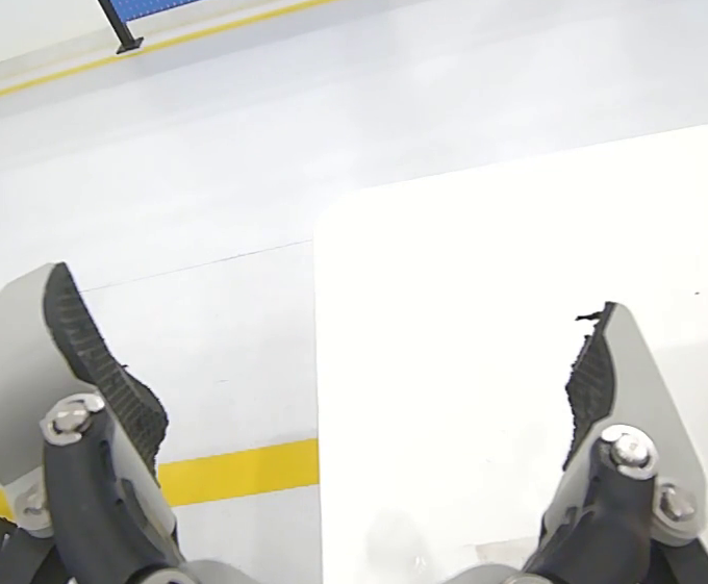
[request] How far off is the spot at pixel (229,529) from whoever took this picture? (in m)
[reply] 1.01 meters
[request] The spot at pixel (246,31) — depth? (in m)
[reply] 2.44 meters
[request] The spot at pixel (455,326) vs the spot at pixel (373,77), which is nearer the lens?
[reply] the spot at pixel (455,326)
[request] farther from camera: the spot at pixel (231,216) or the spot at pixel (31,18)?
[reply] the spot at pixel (31,18)
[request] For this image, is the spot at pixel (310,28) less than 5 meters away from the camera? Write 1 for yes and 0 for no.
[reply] 1
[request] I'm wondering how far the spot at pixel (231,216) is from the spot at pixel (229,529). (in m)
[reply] 0.92 meters
